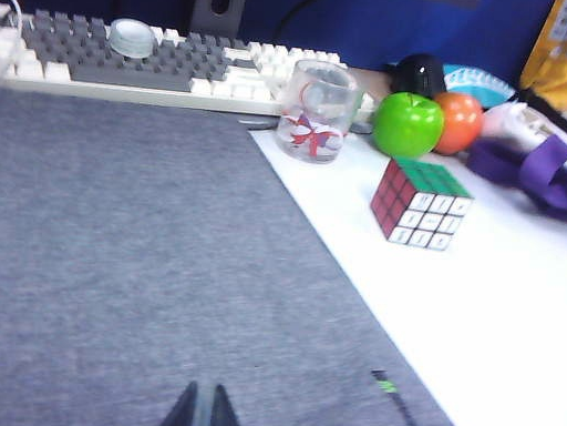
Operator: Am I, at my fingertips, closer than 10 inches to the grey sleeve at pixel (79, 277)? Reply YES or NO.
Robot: YES
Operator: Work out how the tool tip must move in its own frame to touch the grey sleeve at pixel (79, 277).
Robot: 3.6 inches left, 3.9 inches down, 6.2 inches forward
